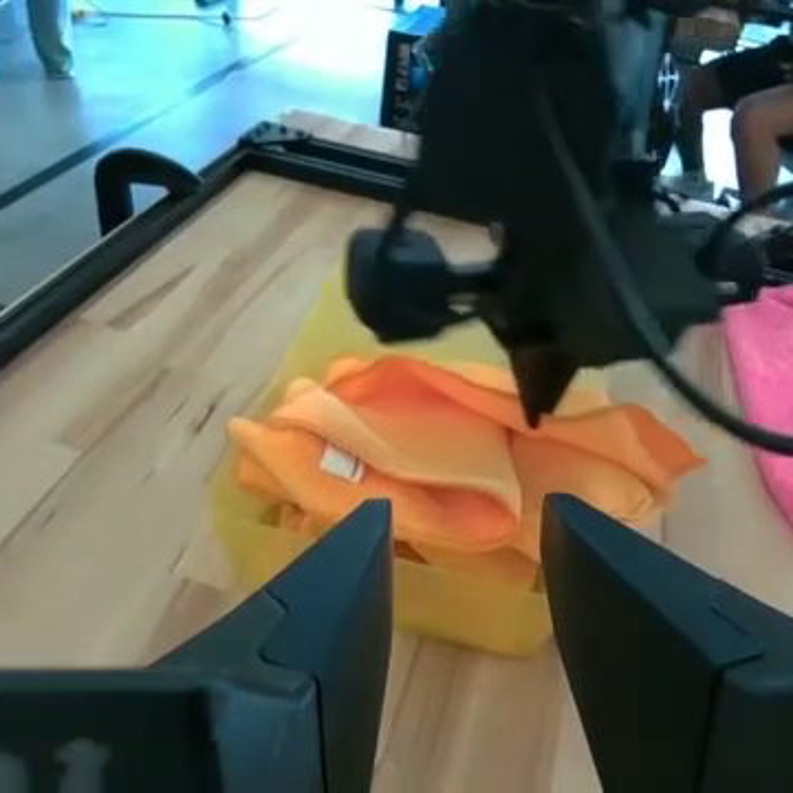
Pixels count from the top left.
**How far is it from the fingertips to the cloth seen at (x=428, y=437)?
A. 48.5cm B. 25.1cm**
B. 25.1cm

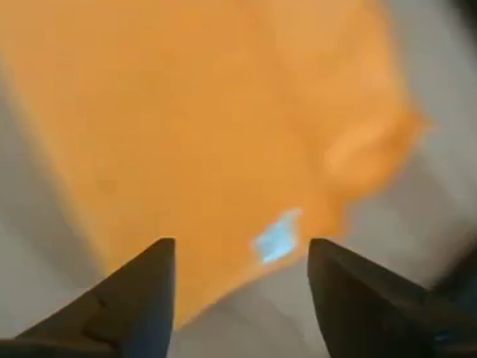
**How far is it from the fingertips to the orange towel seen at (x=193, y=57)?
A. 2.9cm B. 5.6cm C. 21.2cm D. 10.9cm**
D. 10.9cm

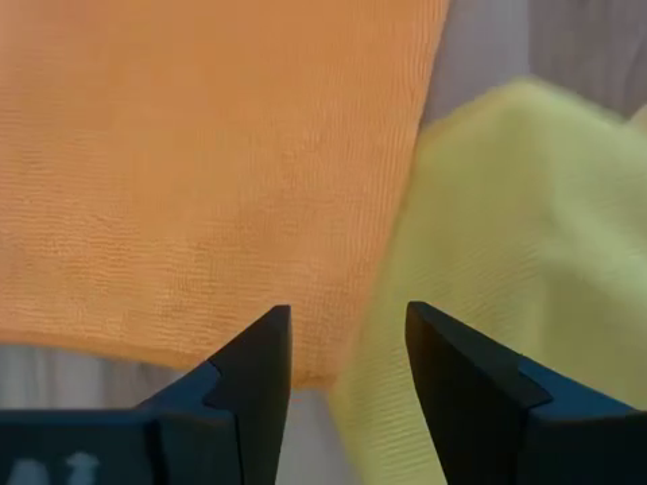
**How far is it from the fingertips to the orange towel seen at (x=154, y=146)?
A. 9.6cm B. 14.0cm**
A. 9.6cm

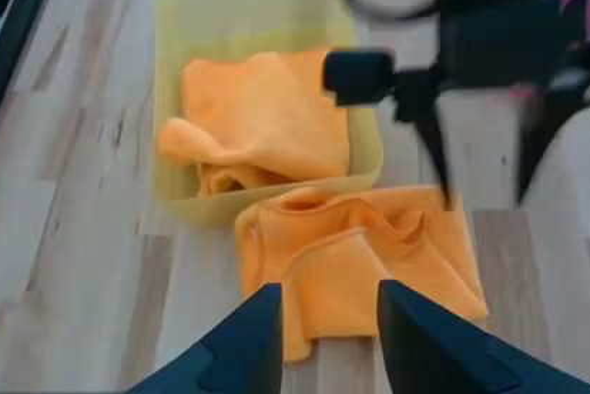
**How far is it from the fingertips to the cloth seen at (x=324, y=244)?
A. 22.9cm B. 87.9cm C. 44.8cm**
A. 22.9cm

